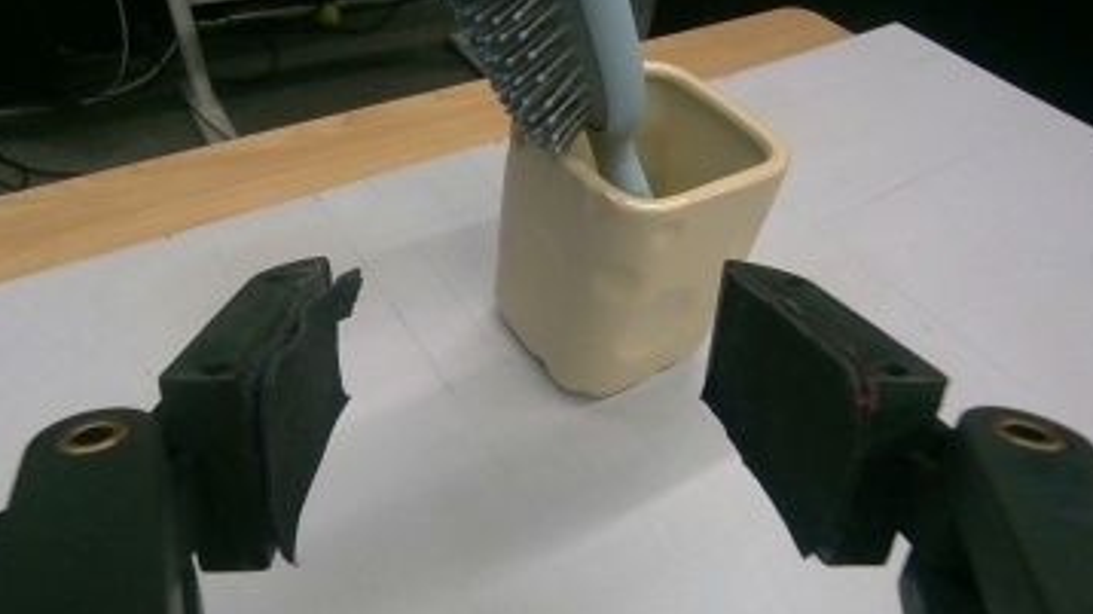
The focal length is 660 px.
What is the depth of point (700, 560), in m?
0.247
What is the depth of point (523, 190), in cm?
24.6
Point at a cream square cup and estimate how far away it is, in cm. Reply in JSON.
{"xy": [612, 258], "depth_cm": 22.2}
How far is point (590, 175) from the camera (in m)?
0.213
